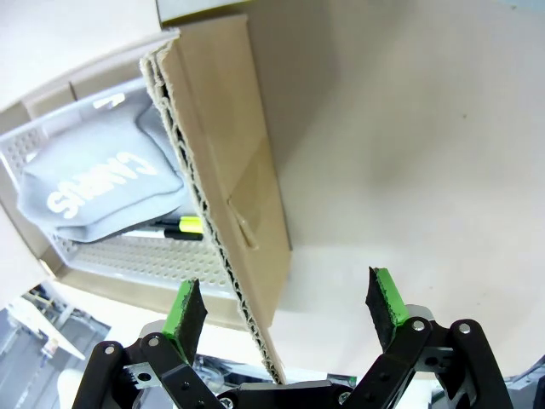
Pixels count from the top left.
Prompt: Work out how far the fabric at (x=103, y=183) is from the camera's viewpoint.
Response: about 9.2 in

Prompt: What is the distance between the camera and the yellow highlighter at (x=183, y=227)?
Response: about 13.5 in

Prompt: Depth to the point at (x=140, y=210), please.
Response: about 10.6 in

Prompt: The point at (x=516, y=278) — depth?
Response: about 11.1 in

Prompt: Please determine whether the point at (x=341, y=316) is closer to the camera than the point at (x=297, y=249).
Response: no

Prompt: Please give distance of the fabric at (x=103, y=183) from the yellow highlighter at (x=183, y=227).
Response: about 4.9 in

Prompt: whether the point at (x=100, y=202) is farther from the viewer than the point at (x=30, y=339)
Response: no

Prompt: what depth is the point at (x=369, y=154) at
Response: about 9.9 in

